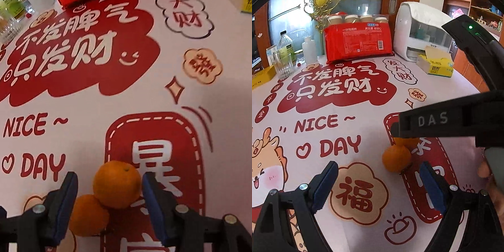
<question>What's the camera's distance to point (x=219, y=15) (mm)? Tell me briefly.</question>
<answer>Depth: 209 mm.</answer>
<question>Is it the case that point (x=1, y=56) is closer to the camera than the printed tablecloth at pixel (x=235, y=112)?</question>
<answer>Nope</answer>
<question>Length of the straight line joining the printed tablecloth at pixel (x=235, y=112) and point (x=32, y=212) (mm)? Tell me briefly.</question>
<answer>About 191 mm apart.</answer>
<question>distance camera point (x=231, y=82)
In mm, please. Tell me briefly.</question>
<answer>Somewhere near 166 mm.</answer>
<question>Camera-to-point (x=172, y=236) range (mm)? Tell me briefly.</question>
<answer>Looks like 65 mm.</answer>
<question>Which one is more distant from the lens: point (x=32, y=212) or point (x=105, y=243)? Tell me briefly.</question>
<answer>Point (x=105, y=243).</answer>
